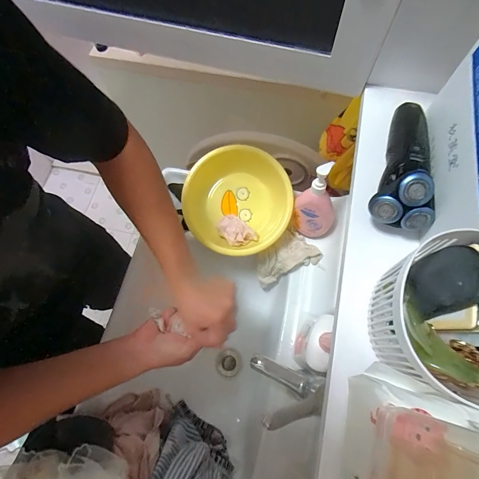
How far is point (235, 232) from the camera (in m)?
0.640
